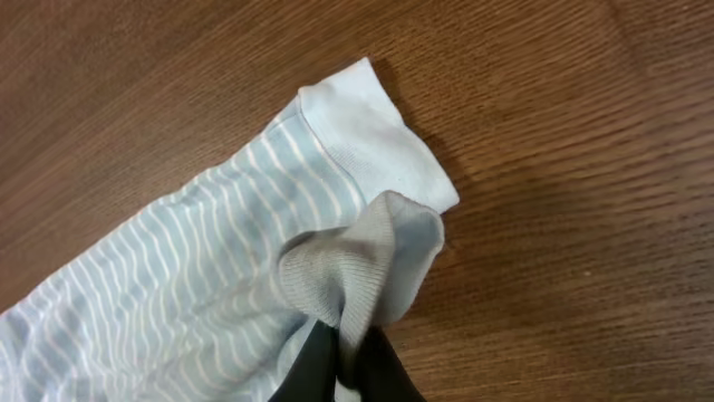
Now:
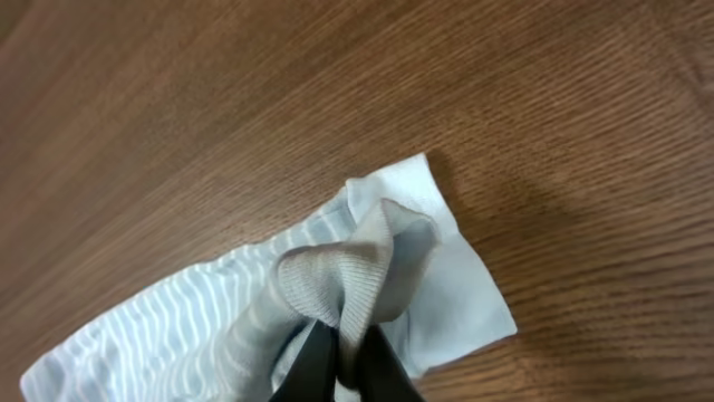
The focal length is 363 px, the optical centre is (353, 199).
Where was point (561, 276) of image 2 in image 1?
[490, 167]
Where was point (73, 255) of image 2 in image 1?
[21, 173]
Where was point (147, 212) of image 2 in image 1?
[103, 125]
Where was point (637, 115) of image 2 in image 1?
[563, 24]
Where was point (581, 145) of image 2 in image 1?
[515, 51]
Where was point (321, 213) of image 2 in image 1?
[278, 121]
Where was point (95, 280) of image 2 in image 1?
[48, 197]
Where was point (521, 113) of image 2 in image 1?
[466, 21]
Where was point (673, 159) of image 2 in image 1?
[587, 62]
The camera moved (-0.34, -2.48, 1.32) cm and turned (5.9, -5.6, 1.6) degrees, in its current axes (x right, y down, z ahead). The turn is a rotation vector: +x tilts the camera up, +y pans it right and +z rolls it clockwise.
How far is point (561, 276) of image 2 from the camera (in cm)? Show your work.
Same point in image 1: (490, 167)
Lens distortion: small
Without the rotation = (490, 167) rotated by (-5.9, 5.6, -1.6) degrees = (531, 199)
Disparity in y = 199 - 276 = -77 px
Pixels from centre = 199 - 199 = 0 px
Depth = (focal length * move down - pixels from centre * move ahead) / disparity = (363 * (-2.48) - 0 * 1.32) / (-77) = (-900.24 - 0) / (-77) = -900.24 / (-77) = 11.7 cm
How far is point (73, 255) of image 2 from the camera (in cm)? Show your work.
Same point in image 1: (21, 173)
Lens distortion: small
Without the rotation = (21, 173) rotated by (-5.9, 5.6, -1.6) degrees = (81, 219)
Disparity in y = 219 - 255 = -36 px
Pixels from centre = 219 - 199 = 20 px
Depth = (focal length * move down - pixels from centre * move ahead) / disparity = (363 * (-2.48) - 20 * 1.32) / (-36) = (-900.24 - 26.4) / (-36) = -926.64 / (-36) = 25.7 cm
